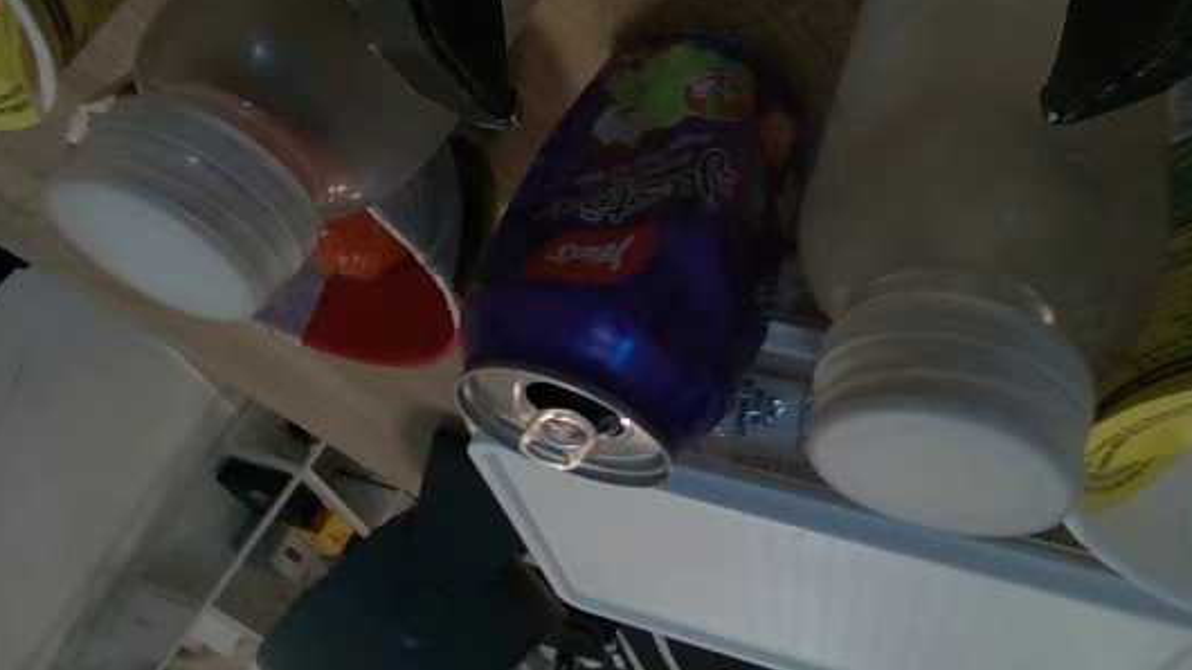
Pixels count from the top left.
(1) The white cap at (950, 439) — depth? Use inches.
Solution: About 4.5 inches.
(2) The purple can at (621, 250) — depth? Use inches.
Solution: About 7.1 inches.
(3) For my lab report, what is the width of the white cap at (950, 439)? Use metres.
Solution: About 0.036 metres.
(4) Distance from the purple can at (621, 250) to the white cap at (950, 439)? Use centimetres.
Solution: About 8.6 centimetres.
